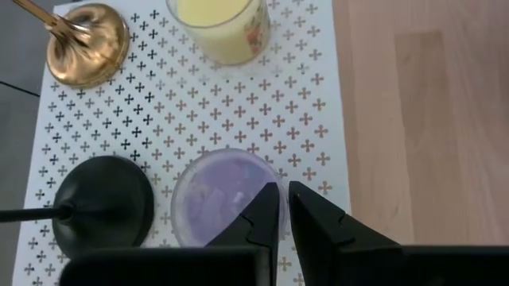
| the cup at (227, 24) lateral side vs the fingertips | left |
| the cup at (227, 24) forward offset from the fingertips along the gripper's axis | 3.8 centimeters |
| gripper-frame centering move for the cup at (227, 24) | left: 2.4 centimeters; up: 6.8 centimeters |
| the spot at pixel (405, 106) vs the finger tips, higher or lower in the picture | higher |
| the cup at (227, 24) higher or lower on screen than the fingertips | higher |
